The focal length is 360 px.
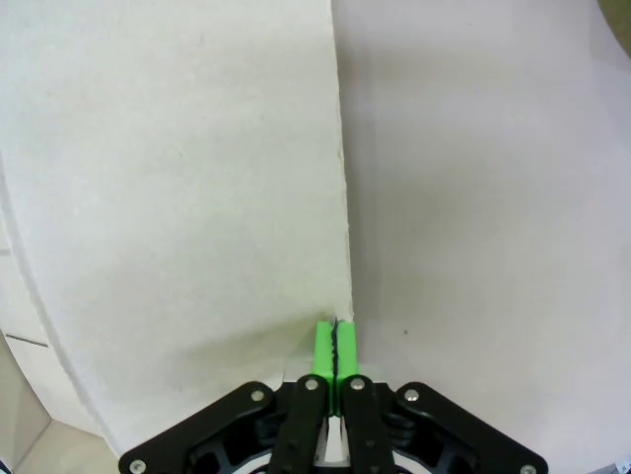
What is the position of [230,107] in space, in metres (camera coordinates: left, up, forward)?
(0.030, 0.048, 0.113)

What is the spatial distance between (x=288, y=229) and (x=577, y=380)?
24.2cm

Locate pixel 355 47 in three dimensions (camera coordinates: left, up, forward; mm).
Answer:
(-18, 89, 140)

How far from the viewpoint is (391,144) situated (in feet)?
0.51

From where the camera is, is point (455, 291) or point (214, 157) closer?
point (214, 157)

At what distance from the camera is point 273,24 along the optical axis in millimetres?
107

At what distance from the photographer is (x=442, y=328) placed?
0.624ft

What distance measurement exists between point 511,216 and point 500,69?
0.07 m

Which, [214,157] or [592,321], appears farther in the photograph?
[592,321]

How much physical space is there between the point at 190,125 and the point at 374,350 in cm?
15.6

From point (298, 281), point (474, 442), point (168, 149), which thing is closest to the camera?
point (474, 442)

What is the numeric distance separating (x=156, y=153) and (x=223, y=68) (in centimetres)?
3.8

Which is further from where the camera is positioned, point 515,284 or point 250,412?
point 515,284

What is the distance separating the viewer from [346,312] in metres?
0.15

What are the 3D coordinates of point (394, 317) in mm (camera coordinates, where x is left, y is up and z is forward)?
(-44, -40, 190)

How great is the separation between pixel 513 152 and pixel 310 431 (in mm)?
151

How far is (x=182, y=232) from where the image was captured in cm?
12.1

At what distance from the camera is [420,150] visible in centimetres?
15.5

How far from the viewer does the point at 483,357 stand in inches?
7.70

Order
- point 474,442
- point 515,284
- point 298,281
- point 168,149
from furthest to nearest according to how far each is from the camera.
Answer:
point 515,284 > point 298,281 > point 168,149 > point 474,442

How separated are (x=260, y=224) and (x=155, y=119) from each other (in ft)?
0.18

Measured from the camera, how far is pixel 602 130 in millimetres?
136

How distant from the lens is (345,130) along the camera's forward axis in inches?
6.13
